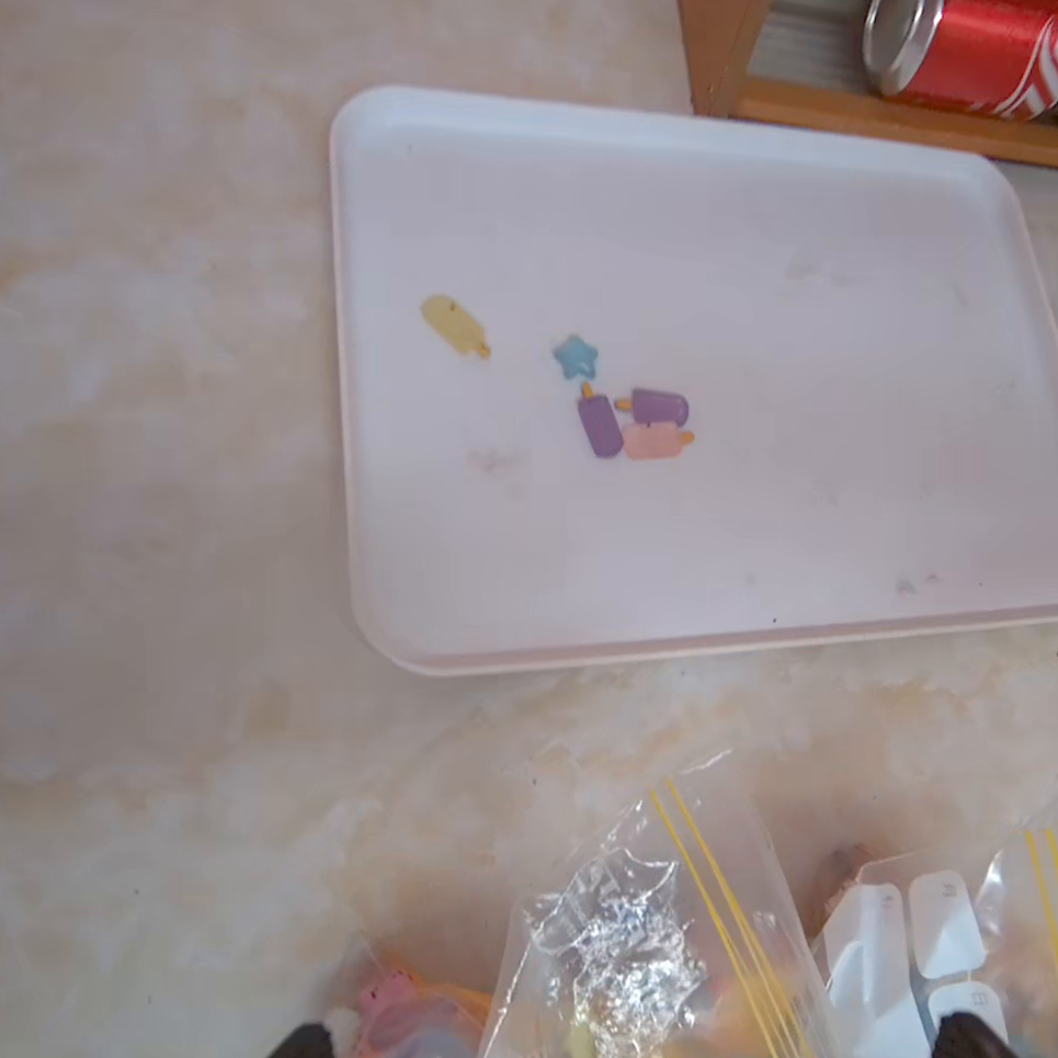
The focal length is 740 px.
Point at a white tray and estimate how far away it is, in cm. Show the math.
Position in the image: (786, 276)
Endpoints: (712, 121), (741, 646)
Span in pixels = √((741 − 712)² + (646 − 121)²) = 526 px
True span ≈ 26.8 cm
Distance = focal length × true span / span in pixels = 740 × 26.8 / 526 = 37.7 cm
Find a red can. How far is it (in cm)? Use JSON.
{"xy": [999, 53], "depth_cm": 38.0}
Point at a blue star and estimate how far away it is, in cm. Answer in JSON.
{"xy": [575, 354], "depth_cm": 34.7}
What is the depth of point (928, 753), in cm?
34.1
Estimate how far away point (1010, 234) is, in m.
0.43
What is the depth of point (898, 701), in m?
0.34
